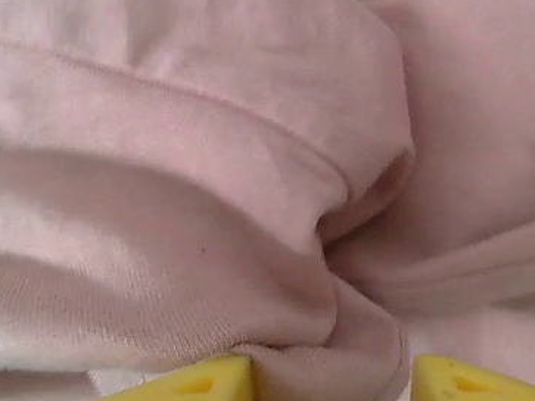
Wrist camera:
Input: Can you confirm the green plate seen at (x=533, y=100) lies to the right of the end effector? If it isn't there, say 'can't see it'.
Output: can't see it
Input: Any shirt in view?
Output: yes
